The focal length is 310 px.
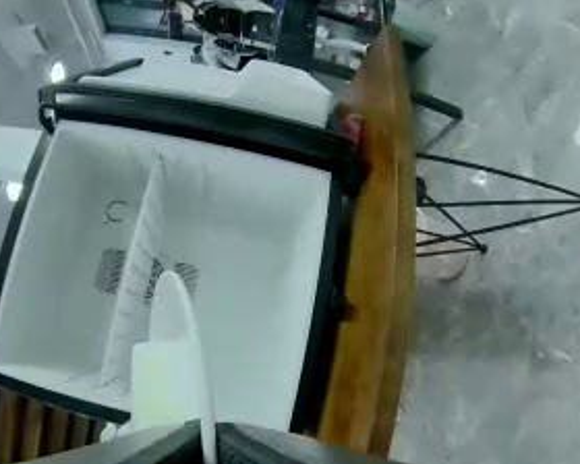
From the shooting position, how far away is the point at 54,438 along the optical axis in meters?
3.038

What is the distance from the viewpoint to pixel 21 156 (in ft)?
5.446

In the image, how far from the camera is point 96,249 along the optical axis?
26.80 inches

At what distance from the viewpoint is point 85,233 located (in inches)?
26.80

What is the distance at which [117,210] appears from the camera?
0.722 m

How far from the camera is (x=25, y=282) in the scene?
18.92 inches

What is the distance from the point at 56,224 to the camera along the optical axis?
1.908ft

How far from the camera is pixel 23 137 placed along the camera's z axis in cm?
169.0

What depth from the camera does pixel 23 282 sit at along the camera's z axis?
0.475 meters
